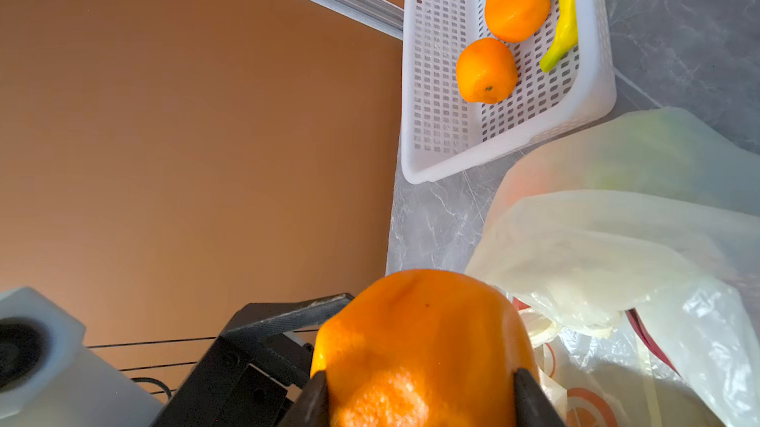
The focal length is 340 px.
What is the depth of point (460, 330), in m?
0.089
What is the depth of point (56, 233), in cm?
47.5
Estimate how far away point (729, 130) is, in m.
0.248
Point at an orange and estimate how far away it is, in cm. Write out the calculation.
Position in the image: (420, 352)
Edges: (328, 387), (513, 387)
Size in the image = 513 − 328 = 185 px
Real size ≈ 4.8 cm
Distance = focal length × real size / size in the image = 340 × 4.8 / 185 = 8.8 cm
